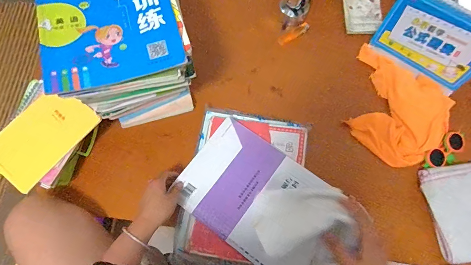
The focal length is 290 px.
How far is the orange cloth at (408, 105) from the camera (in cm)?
63.2
